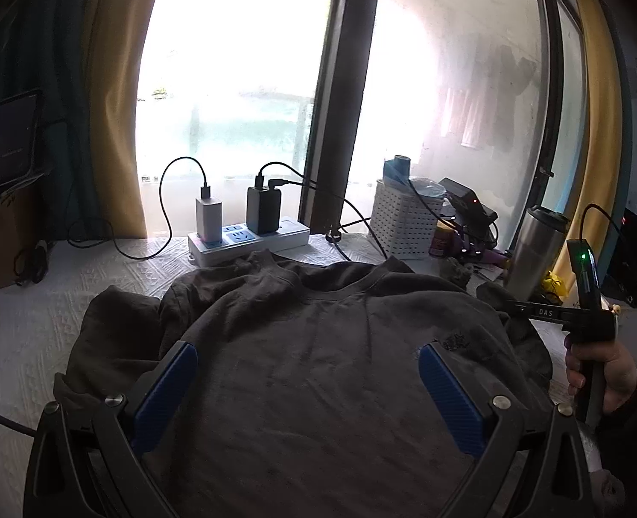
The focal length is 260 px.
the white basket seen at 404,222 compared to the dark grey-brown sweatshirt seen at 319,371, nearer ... dark grey-brown sweatshirt
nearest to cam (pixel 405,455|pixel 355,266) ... pixel 405,455
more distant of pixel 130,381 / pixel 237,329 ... pixel 237,329
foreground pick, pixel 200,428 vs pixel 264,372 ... pixel 200,428
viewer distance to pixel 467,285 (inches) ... 15
